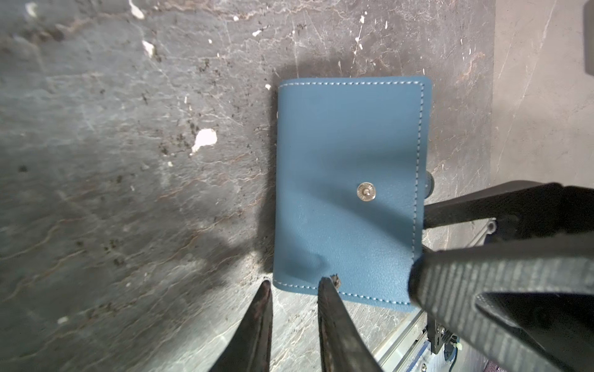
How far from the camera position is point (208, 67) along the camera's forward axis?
98 mm

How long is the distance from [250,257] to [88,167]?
7.8 cm

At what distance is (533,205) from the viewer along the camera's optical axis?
0.097m

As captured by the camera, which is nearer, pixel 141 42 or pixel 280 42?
pixel 141 42

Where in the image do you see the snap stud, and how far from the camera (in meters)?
(366,192), 0.101 meters

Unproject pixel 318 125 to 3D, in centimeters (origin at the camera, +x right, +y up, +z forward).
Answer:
(1.1, 2.4, 10.5)

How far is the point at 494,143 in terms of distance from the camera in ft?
1.682

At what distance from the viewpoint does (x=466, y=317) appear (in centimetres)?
6.1

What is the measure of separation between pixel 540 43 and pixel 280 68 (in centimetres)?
64.7

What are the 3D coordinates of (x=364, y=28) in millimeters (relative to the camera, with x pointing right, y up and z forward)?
(55, 112, 169)

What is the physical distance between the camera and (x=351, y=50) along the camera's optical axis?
0.528 ft

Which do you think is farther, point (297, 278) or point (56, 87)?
point (297, 278)

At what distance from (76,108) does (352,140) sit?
0.356ft

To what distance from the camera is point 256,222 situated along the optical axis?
0.384 ft

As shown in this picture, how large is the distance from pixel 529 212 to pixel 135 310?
18.0 cm

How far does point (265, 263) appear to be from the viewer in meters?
0.122

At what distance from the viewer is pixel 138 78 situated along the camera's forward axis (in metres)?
0.082

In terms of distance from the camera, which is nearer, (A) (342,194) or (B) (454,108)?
(A) (342,194)
